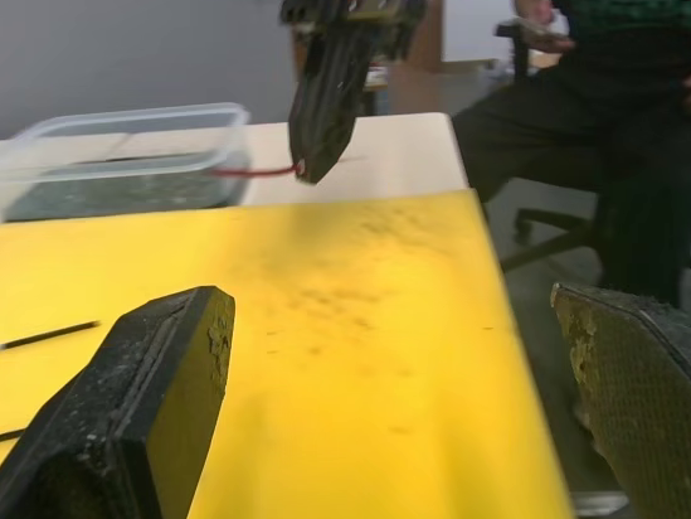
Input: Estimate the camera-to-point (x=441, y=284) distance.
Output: 11 inches
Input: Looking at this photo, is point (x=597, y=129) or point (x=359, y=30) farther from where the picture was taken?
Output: Point (x=597, y=129)
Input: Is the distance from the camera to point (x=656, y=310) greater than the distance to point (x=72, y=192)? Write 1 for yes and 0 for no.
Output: 0
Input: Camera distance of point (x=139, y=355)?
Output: 3 inches
